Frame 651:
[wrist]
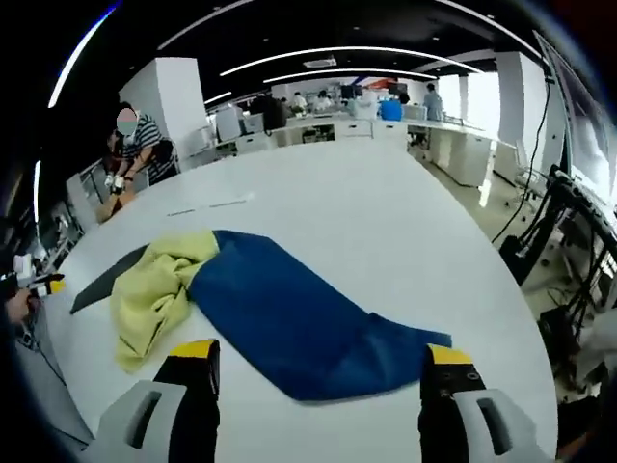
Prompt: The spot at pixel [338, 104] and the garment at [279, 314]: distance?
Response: ~602.7 cm

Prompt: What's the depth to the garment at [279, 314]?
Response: ~20.5 cm

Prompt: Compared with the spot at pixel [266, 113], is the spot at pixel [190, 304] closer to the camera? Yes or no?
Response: yes

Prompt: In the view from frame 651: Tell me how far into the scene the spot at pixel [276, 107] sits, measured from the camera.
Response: ~190.6 cm

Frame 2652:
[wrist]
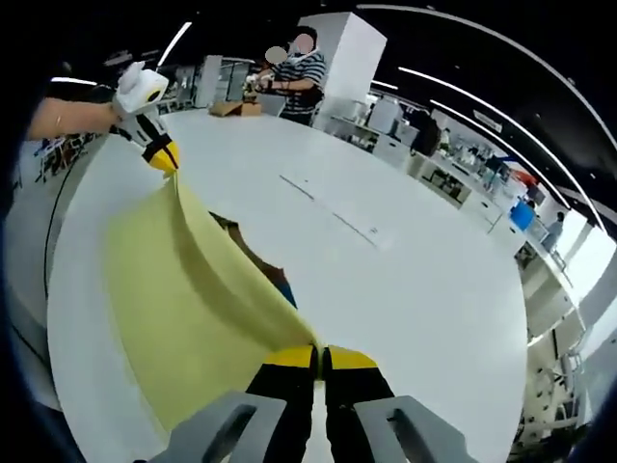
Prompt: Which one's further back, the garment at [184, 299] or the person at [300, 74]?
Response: the person

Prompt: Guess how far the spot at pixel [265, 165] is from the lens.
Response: ~49.1 cm

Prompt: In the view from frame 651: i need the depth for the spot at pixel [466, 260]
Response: ~22.4 cm

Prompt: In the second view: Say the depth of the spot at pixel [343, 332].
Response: ~21.7 cm

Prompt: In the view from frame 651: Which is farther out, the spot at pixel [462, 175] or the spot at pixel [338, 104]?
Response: the spot at pixel [338, 104]

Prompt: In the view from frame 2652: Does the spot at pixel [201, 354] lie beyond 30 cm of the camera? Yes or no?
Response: no

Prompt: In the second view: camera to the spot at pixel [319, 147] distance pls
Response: ~72.6 cm

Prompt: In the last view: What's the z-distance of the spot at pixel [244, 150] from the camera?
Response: ~55.2 cm

